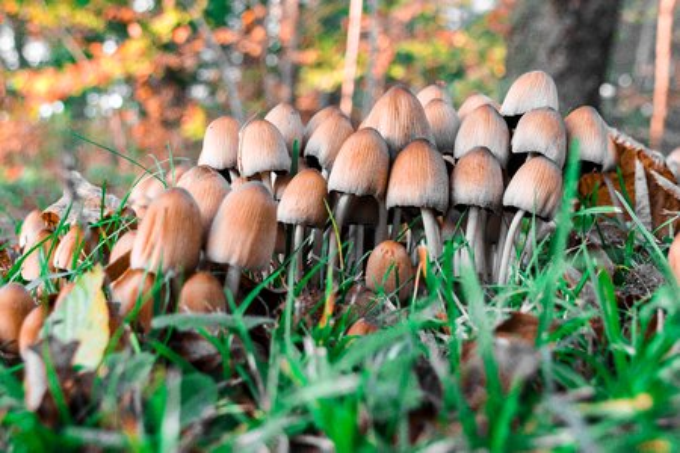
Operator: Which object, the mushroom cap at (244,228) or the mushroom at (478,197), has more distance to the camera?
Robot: mushroom
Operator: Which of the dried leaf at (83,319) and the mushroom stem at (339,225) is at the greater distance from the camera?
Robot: mushroom stem
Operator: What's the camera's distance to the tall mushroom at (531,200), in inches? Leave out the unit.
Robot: 19.3
